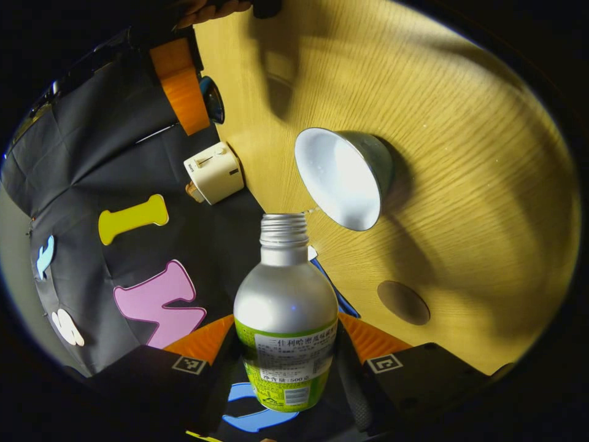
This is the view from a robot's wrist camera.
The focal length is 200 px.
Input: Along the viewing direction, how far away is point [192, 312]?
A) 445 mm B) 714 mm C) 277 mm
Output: A
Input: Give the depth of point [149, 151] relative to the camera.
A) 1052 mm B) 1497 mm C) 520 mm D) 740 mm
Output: C
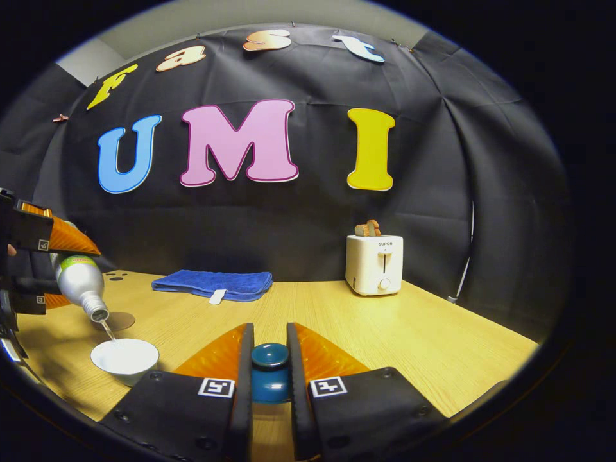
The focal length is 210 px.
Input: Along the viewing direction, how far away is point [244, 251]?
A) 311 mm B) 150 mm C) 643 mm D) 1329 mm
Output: C
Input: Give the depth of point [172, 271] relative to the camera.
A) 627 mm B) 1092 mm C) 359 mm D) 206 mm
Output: A
